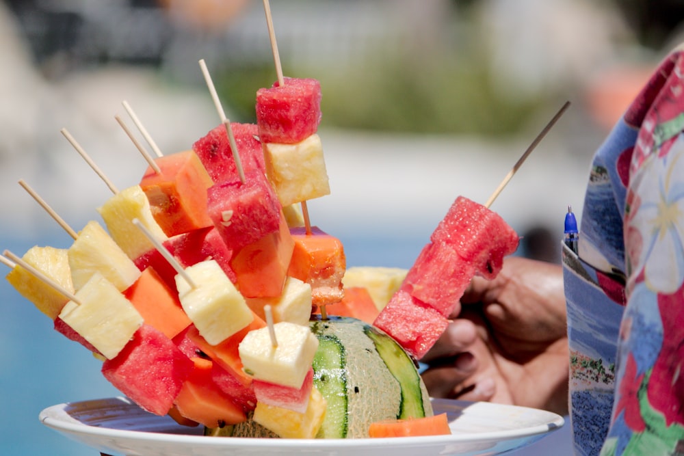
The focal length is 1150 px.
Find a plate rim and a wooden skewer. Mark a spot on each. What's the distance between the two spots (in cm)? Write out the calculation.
Plate rim: at (387, 441), depth ≈ 54.7 cm
Wooden skewer: at (224, 120), depth ≈ 61.5 cm
Difference across the image ≈ 18.1 cm
Depth difference = 61.5 - 54.7 = 6.8 cm
Total distance = sqrt(difference across the image^2 + depth difference^2) = sqrt(18.1^2 + 6.8^2) = 19.3 cm
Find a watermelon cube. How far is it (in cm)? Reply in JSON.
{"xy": [149, 370], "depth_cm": 61.7}
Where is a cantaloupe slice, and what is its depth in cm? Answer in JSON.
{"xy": [178, 193], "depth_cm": 63.0}
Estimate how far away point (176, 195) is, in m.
0.631
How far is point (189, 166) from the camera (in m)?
0.643
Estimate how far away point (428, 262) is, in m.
0.717
